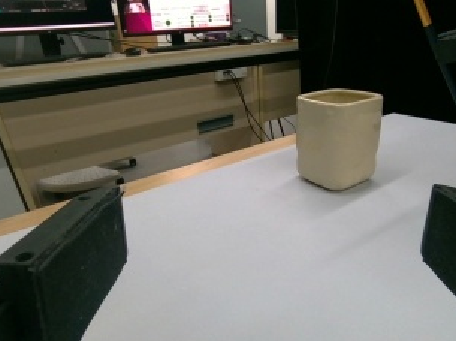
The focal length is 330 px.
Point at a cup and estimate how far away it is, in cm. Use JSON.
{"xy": [340, 112], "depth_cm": 34.7}
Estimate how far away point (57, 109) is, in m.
1.234
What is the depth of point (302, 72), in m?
1.439
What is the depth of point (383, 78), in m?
1.151
